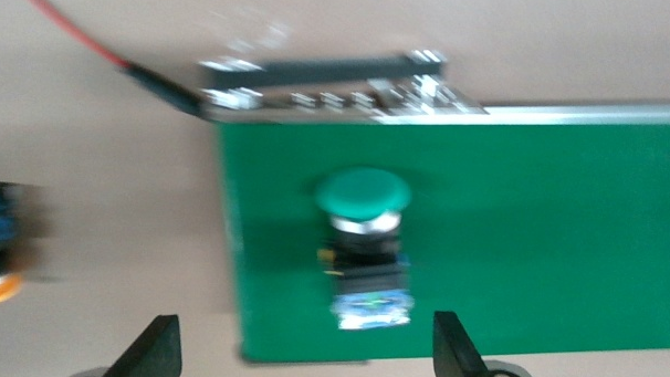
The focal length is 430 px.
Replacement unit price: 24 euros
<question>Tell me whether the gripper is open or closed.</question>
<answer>The gripper is open, with a wide gap between its two fingers.</answer>
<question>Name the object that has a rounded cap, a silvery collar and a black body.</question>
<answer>A push button switch</answer>
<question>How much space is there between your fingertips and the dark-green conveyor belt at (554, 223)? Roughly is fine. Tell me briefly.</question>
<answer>My estimate: 145 millimeters.</answer>
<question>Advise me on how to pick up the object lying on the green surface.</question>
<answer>Grip it gently around its dark middle section, without pressing down on its rounded cap.</answer>
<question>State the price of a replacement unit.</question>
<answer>24 euros</answer>
